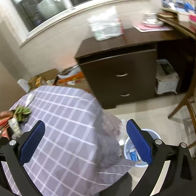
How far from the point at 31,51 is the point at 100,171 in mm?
1443

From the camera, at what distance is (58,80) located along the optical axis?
3.678 feet

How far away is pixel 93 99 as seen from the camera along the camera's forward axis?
1.049 feet

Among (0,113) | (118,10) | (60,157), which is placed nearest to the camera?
(60,157)

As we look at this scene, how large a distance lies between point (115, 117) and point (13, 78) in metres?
1.202

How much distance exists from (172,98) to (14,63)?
7.285ft

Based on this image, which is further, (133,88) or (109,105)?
(109,105)

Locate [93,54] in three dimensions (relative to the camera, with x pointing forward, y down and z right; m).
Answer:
(0.653, -0.292, -0.026)

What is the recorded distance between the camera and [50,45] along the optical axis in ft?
3.258

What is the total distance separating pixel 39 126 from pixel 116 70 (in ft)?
2.298

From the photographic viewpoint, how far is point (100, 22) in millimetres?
639

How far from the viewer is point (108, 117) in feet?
1.294

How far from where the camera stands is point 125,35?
0.697 metres

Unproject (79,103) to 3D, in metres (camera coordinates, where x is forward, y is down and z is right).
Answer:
(0.295, 0.017, -0.053)

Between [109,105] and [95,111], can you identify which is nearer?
[95,111]

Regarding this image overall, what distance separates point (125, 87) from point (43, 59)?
3.523 feet

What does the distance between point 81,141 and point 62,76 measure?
99.8 cm

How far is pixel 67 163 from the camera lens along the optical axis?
0.189m

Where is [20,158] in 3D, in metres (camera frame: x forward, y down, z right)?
(0.051, 0.047, -0.055)

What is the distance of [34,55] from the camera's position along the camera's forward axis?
3.620 feet

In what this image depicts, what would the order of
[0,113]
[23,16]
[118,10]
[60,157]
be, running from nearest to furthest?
[60,157] → [0,113] → [118,10] → [23,16]

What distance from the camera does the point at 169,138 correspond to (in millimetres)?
701

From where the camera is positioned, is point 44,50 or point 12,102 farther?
point 44,50
